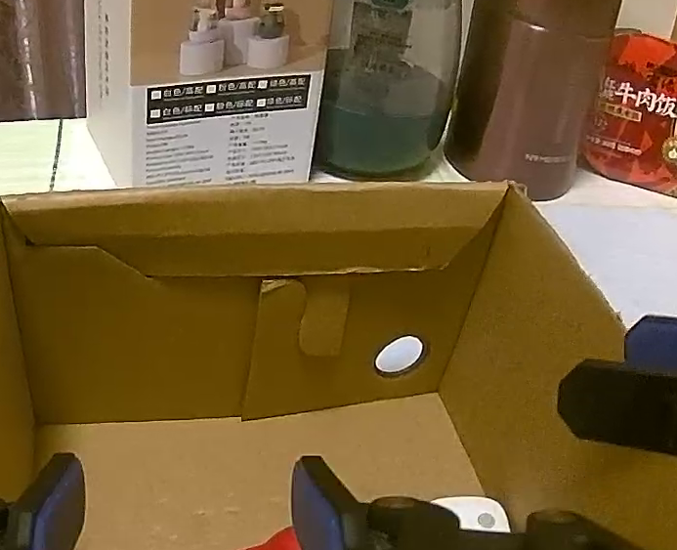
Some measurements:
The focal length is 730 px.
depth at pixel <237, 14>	41.0 cm
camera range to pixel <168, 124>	43.4 cm
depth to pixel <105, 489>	29.9 cm
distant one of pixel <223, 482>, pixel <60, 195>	pixel <223, 482>
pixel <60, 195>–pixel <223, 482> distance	14.8 cm
